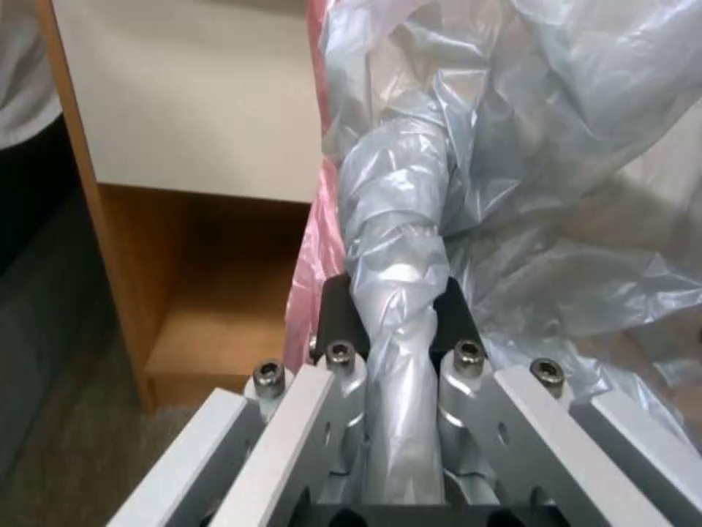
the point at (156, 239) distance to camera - 18.5 inches.
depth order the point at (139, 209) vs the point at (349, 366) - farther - The point at (139, 209).
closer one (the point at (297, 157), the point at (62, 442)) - The point at (297, 157).
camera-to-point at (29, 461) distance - 17.4 inches.
